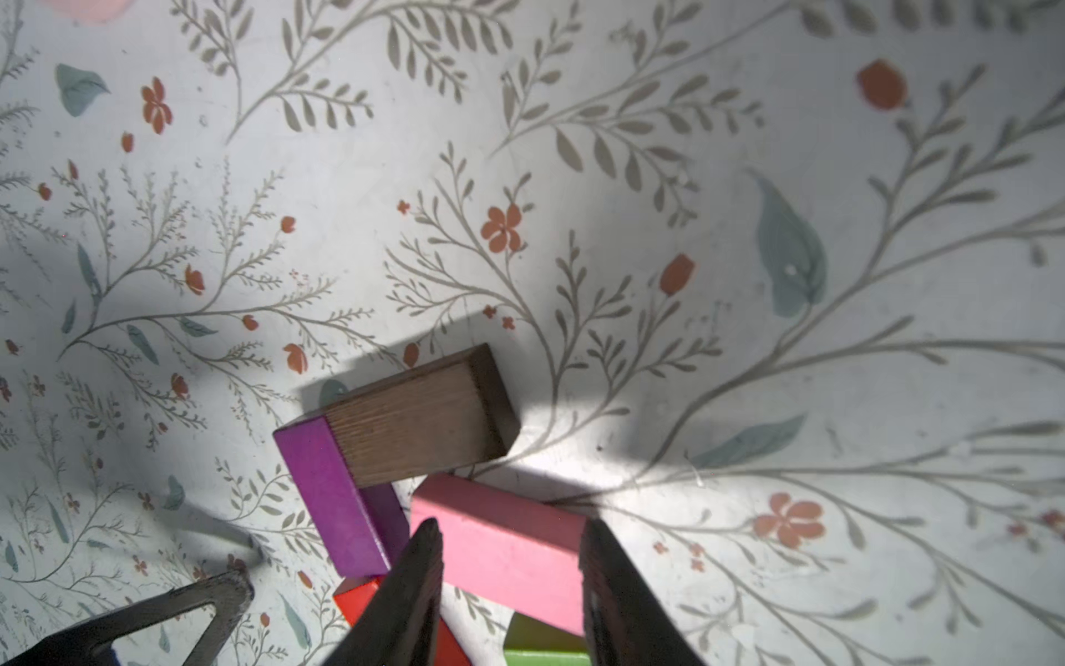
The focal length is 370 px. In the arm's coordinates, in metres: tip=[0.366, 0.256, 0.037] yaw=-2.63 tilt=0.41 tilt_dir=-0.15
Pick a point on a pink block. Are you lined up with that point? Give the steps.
Pink block: pixel (512, 542)
Spot straight below the gripper: (546, 478)
Offset right in the image ≈ -0.006 m
Offset up in the image ≈ -0.010 m
Image right, in the arm's axes = (cos(yaw), sin(yaw)) = (cos(-2.63), sin(-2.63)) = (-0.872, -0.490)
Image up, in the arm's axes = (-sin(yaw), cos(yaw)) = (0.490, -0.872)
Move = offset right * image right + offset up * image up = -0.006 * (-0.872, -0.490) + (-0.010) * (0.490, -0.872) = (0.000, 0.012) m
New position = tip + move = (0.366, 0.256) + (0.000, 0.012) = (0.366, 0.268) m
Length of the move = sqrt(0.000^2 + 0.012^2) = 0.012 m
Lined up (within 0.02 m)? 0.012 < 0.02, so yes
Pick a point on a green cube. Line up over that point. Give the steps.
Green cube: pixel (538, 644)
Spot straight below the gripper: (546, 478)
Offset right in the image ≈ 0.001 m
Offset up in the image ≈ -0.049 m
Image right, in the arm's axes = (cos(yaw), sin(yaw)) = (cos(-2.63), sin(-2.63)) = (-0.872, -0.490)
Image up, in the arm's axes = (-sin(yaw), cos(yaw)) = (0.490, -0.872)
Move = offset right * image right + offset up * image up = 0.001 * (-0.872, -0.490) + (-0.049) * (0.490, -0.872) = (-0.025, 0.042) m
New position = tip + move = (0.366, 0.256) + (-0.025, 0.042) = (0.341, 0.298) m
Length of the move = sqrt((-0.025)^2 + 0.042^2) = 0.049 m
Lined up before the move (within 0.02 m)? 0.049 >= 0.02, so no
